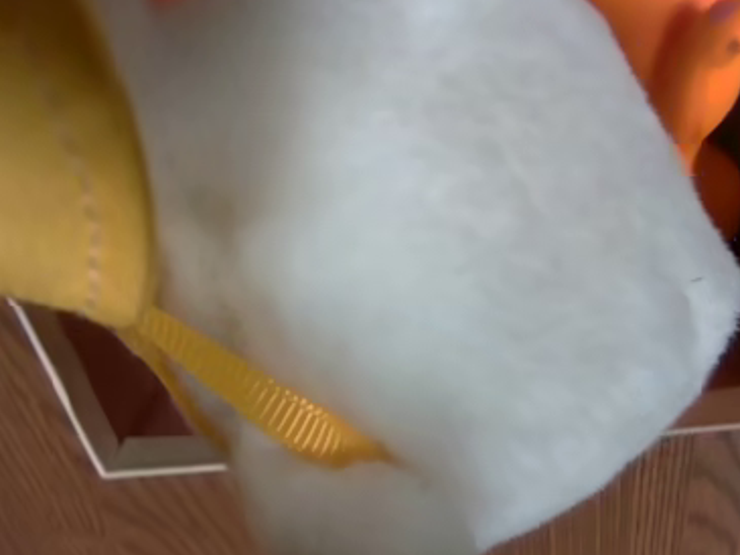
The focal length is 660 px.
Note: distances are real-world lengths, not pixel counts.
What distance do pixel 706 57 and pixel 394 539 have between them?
10.9 cm

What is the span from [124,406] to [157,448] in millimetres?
15

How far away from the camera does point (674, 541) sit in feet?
1.052

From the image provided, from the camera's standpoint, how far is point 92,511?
1.096ft

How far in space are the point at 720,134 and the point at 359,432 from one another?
0.550 ft

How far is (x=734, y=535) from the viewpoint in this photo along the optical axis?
31.6cm

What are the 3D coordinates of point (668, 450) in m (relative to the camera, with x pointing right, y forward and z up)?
(0.133, 0.290, -0.077)

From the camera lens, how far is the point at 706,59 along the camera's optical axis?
0.125m

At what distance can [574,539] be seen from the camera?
323 mm

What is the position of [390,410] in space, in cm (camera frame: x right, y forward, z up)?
(0.2, 7.1, -1.4)

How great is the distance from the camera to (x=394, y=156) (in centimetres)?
7.1

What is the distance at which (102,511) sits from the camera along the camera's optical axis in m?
0.333

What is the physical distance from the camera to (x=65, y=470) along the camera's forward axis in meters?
0.319

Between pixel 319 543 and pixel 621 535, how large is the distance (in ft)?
0.989

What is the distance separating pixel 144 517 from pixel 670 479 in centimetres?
25.6

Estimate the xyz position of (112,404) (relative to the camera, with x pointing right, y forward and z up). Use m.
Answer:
(-0.071, 0.183, -0.035)

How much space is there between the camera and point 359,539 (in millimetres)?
66
